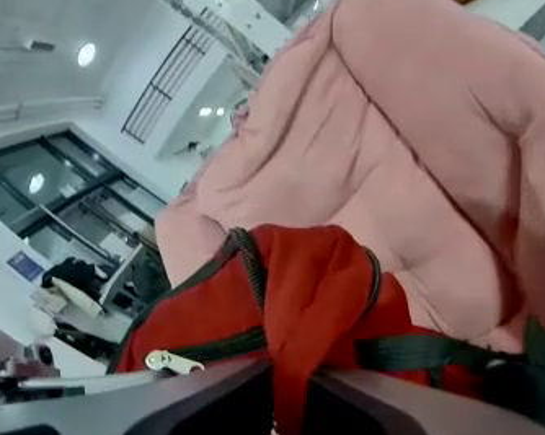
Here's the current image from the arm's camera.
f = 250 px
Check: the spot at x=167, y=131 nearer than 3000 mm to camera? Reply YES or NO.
NO
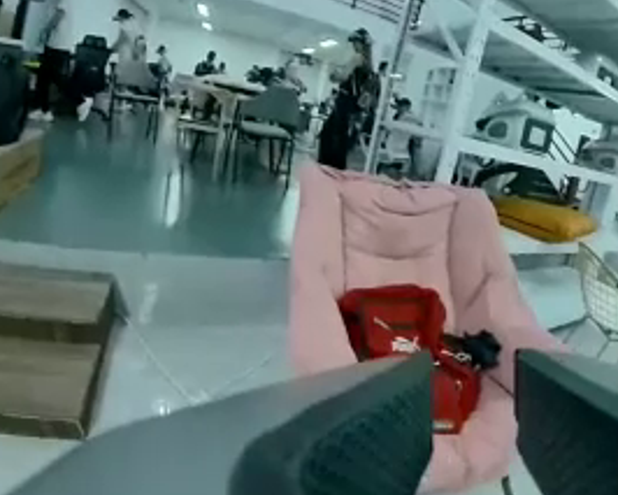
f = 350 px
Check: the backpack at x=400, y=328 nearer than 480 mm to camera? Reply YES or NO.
NO
